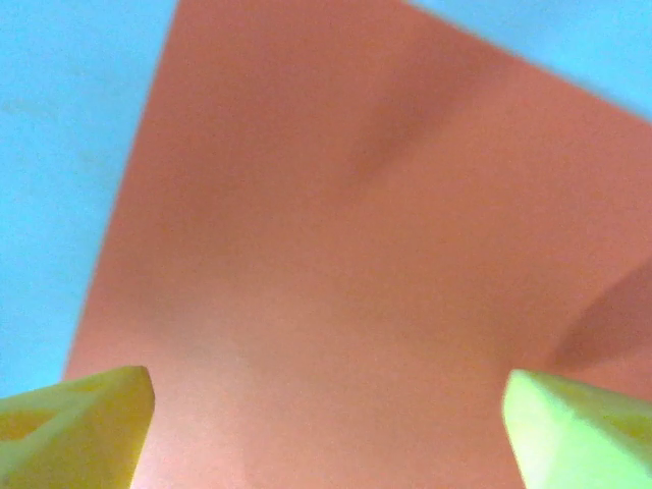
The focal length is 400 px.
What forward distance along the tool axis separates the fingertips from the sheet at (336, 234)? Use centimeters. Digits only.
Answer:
1.5
